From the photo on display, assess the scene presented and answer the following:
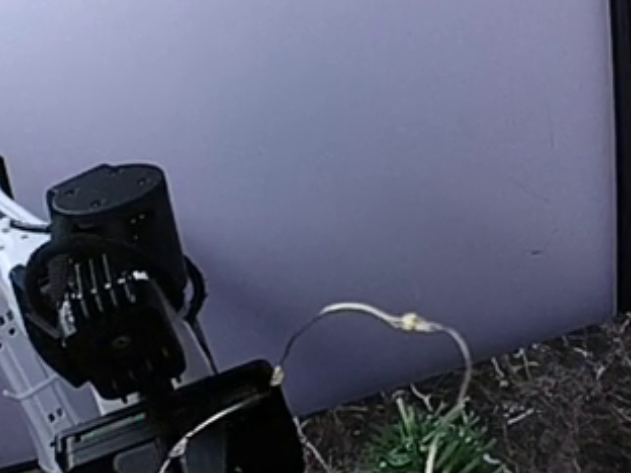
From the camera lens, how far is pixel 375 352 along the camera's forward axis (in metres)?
0.935

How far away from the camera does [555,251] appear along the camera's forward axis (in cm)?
94.5

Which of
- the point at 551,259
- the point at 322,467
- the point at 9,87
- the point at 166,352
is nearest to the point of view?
the point at 166,352

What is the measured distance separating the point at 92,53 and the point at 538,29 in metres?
0.538

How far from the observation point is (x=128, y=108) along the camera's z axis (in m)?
0.760

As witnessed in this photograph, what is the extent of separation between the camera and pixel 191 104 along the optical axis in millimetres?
773

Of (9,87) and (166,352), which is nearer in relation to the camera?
(166,352)

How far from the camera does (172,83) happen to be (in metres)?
0.761

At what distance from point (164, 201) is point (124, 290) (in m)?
0.106

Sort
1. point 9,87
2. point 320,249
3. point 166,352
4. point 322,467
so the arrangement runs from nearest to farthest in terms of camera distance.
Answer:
point 166,352
point 9,87
point 322,467
point 320,249

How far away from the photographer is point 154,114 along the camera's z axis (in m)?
0.769

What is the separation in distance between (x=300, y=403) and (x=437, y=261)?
0.896ft

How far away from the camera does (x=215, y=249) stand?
844 mm

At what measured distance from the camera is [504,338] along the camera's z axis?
3.212 ft

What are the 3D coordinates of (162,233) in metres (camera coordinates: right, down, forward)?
(-0.072, -0.002, 0.322)

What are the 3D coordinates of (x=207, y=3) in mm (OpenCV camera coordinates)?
(-124, -256, 735)

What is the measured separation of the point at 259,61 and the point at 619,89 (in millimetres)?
478

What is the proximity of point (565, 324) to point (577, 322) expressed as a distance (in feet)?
0.078

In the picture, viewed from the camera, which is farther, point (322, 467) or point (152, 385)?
point (322, 467)

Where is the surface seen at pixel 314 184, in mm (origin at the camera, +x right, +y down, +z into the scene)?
(-1, -62, 839)

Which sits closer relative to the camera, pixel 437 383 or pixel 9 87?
pixel 9 87

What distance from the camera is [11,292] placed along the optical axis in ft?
1.323

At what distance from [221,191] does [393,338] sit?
31.3 centimetres
